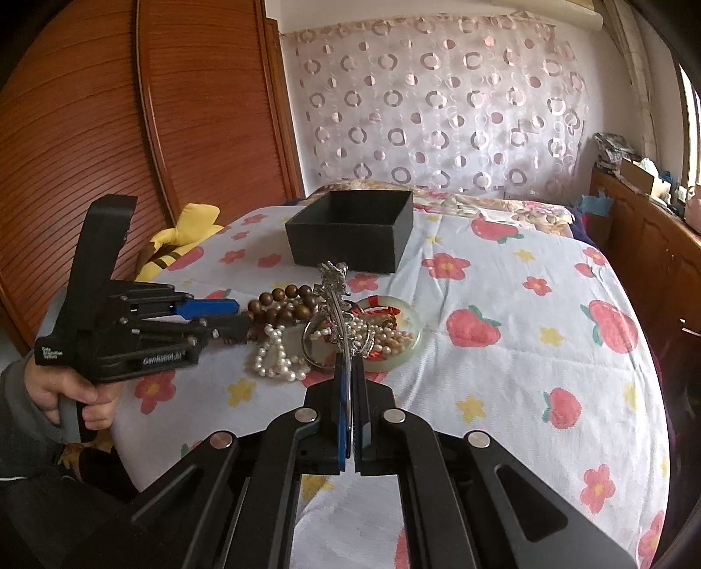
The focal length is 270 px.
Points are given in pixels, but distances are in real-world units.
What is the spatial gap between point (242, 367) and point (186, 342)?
0.227ft

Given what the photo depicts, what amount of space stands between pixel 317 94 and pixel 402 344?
91.29 inches

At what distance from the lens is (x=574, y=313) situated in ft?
0.66

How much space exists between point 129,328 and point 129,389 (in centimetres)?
12.0

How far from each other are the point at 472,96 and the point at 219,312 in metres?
2.08

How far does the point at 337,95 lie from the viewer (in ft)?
5.65

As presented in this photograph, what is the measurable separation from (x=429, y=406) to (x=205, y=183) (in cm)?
107.2

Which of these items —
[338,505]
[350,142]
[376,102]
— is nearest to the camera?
[338,505]

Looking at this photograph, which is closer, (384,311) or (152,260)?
(384,311)

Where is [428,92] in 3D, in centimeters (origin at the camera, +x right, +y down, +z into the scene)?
(57.0, -146.3, 148.1)

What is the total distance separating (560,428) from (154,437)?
0.992ft

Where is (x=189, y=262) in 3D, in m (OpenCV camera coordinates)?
(-0.269, -0.055, 0.394)

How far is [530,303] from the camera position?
0.22m

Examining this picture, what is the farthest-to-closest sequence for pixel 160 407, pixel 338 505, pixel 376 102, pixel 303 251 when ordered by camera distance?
pixel 376 102 → pixel 303 251 → pixel 160 407 → pixel 338 505

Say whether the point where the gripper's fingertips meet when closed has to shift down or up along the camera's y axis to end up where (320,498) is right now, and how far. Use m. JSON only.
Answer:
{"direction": "down", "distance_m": 0.080}

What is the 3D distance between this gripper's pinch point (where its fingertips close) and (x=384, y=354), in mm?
72

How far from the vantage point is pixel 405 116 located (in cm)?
166.6

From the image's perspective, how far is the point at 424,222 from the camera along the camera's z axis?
390 mm

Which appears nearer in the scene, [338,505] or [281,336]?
[338,505]

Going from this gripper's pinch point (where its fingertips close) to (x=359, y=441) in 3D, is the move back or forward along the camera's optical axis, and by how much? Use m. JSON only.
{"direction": "back", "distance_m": 0.057}

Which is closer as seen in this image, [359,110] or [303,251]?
[303,251]

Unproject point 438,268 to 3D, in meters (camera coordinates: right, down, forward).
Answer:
(0.099, -0.029, 0.287)

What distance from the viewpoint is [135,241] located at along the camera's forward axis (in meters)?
0.68

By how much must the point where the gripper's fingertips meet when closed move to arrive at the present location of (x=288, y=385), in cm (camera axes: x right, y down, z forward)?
(-4.7, 3.1, 6.2)

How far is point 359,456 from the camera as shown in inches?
2.63

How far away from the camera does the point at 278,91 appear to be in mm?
1076

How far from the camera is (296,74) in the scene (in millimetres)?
1682
